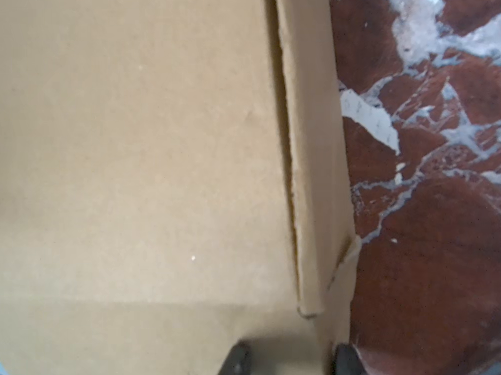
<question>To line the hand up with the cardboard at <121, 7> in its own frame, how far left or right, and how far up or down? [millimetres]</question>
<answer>Move the gripper 47 mm to the left and 83 mm up.</answer>
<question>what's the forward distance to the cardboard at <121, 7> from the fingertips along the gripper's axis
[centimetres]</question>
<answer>Estimated 3.8 cm.</answer>
